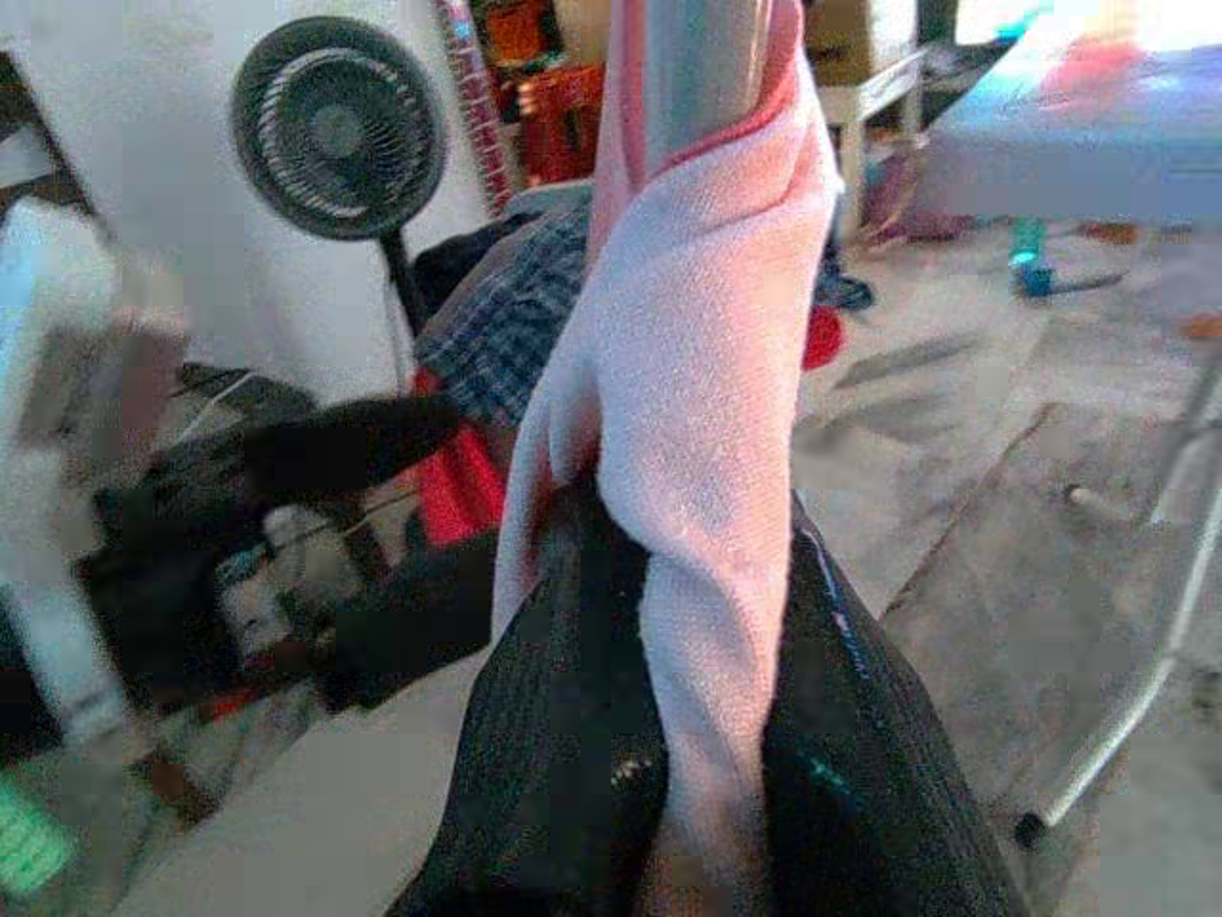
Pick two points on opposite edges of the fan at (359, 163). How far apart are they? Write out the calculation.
Actual size ≈ 22.6 cm
Edge pixels: (302, 228), (429, 86)
Size in the image = √((429 - 302)² + (228 - 86)²) = 191 px
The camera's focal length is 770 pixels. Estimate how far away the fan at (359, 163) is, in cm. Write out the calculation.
Distance = focal length × actual size / size in the image = 770 × 22.6 / 191 = 91.1 cm
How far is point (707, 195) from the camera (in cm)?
6.6
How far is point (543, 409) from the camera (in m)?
0.082
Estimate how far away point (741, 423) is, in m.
0.061
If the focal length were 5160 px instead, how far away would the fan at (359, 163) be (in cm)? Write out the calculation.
Distance = focal length × actual size / size in the image = 5160 × 22.6 / 191 = 610.6 cm
